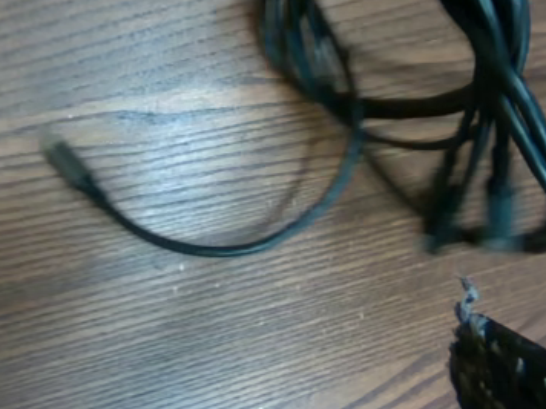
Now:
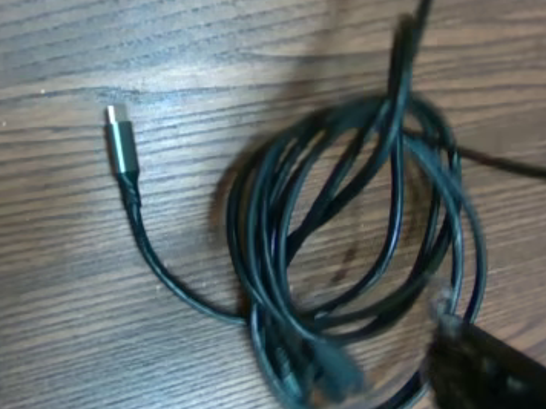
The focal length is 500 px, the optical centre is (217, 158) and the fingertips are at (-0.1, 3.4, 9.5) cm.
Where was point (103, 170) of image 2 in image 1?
[125, 184]
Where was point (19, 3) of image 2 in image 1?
[49, 42]
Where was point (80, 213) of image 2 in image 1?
[106, 222]
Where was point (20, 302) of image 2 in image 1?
[53, 302]
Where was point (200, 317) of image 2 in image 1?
[214, 316]
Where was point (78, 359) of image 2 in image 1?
[105, 354]
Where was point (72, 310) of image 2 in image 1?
[99, 309]
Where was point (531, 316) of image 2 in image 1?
[529, 313]
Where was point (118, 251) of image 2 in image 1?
[139, 256]
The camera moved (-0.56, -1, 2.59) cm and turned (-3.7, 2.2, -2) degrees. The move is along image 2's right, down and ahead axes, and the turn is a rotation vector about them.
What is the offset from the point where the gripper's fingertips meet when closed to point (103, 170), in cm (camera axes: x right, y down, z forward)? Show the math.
Match in image 1: (125, 184)
Lens distortion: small
With the camera's turn undone = (125, 184) rotated by (3.7, -2.2, 2) degrees = (105, 148)
Parallax in y = 148 - 170 = -22 px
Pixels from centre = 148 - 158 = -10 px
Depth = (focal length × move down - pixels from centre × move ahead) / parallax = (500 × (-1) - (-10) × 2.59) / (-22) = (-500 - (-25.9)) / (-22) = -474.1 / (-22) = 21.6 cm
Right of the camera = (x - centre x) × depth / focal length = (103 - 217) × 21.6 / 500 = -4.9 cm
Down from the camera = (y - centre y) × depth / focal length = (170 - 158) × 21.6 / 500 = 0.5 cm
From the fingertips = (right, down, depth) - fingertips = (-4.9, 0.5, 21.6) - (-0.1, 3.4, 9.5) = (-4.8, -2.9, 12.1) cm
Is that point where the fingertips would close? no
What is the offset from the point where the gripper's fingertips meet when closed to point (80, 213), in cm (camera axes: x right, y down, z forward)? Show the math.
Match in image 1: (106, 222)
Lens distortion: small
With the camera's turn undone = (106, 222) rotated by (3.7, -2.2, 2) degrees = (85, 186)
Parallax in y = 186 - 213 = -27 px
Pixels from centre = 186 - 158 = 28 px
Depth = (focal length × move down - pixels from centre × move ahead) / parallax = (500 × (-1) - 28 × 2.59) / (-27) = (-500 - 72.52) / (-27) = -572.52 / (-27) = 21.2 cm
Right of the camera = (x - centre x) × depth / focal length = (80 - 217) × 21.2 / 500 = -5.8 cm
Down from the camera = (y - centre y) × depth / focal length = (213 - 158) × 21.2 / 500 = 2.3 cm
From the fingertips = (right, down, depth) - fingertips = (-5.8, 2.3, 21.2) - (-0.1, 3.4, 9.5) = (-5.7, -1.1, 11.7) cm
Is that point where the fingertips would close? no
